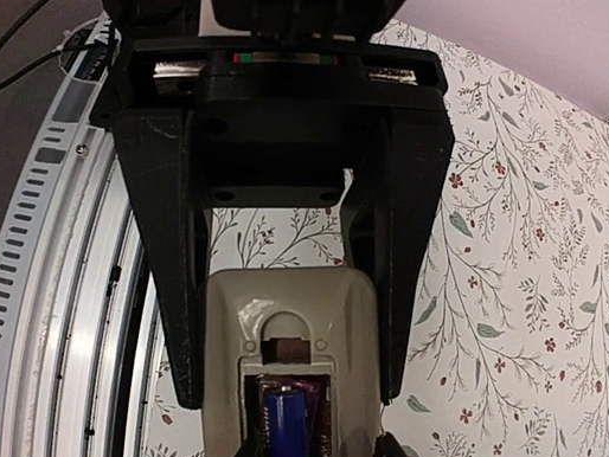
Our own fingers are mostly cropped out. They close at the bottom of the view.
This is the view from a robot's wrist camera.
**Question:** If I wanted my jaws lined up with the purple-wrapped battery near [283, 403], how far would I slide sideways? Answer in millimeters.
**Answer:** left 8 millimetres

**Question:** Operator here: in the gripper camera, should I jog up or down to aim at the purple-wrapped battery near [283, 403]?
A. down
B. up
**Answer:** B

